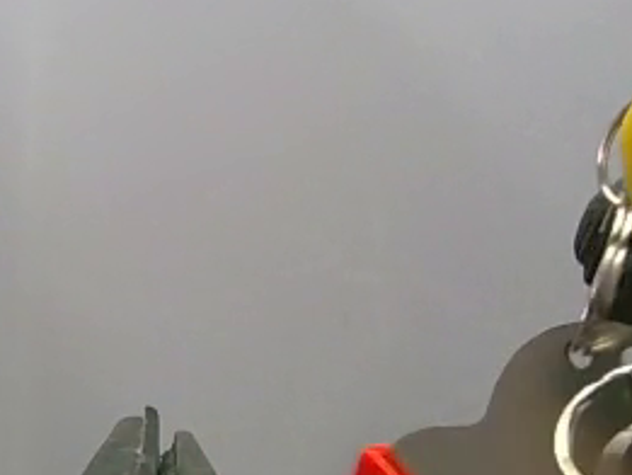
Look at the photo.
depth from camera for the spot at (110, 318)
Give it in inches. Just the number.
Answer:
26.6
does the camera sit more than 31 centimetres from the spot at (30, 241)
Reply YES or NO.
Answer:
YES.
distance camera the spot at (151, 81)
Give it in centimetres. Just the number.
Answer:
63.5
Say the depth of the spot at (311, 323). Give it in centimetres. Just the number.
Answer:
64.9
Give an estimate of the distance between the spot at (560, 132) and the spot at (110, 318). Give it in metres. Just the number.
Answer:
0.323
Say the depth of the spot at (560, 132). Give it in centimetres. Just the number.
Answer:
59.9
